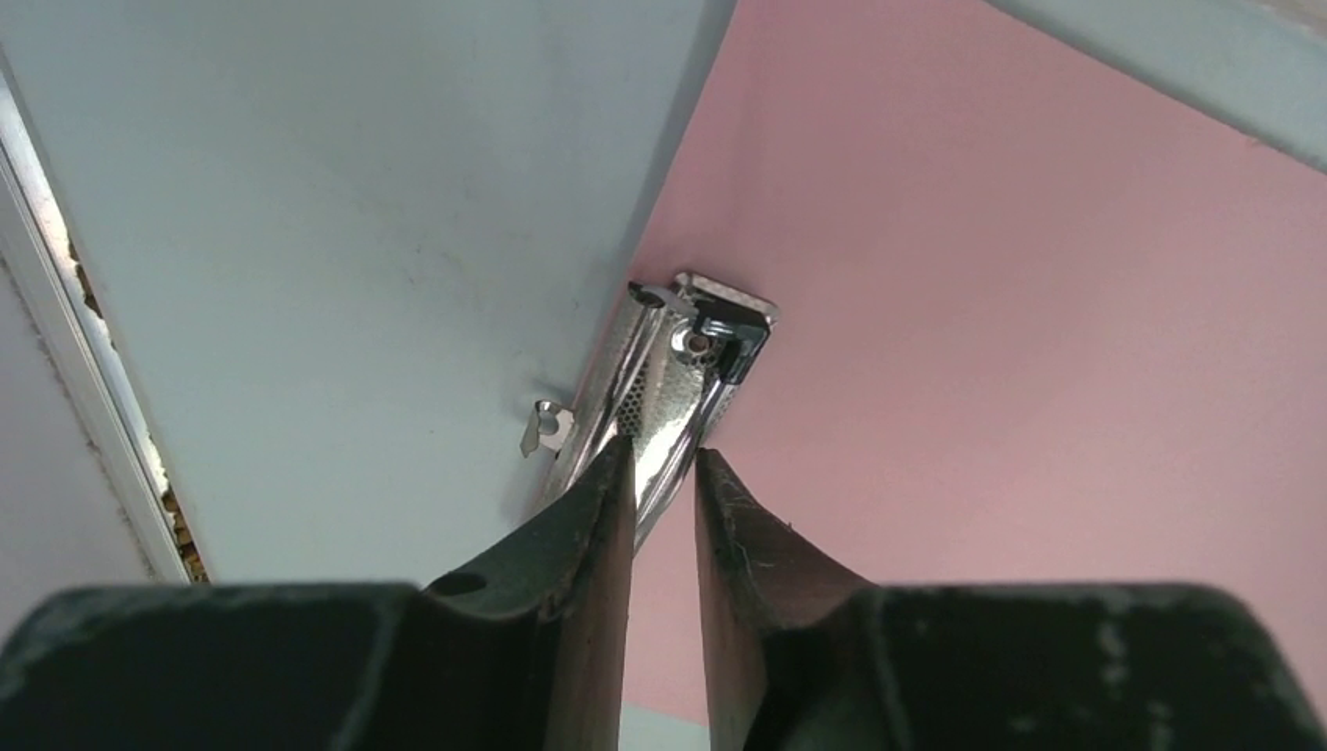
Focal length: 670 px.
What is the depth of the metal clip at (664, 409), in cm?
14.5
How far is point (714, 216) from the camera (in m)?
0.123
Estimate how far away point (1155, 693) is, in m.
0.031
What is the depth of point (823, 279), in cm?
12.8
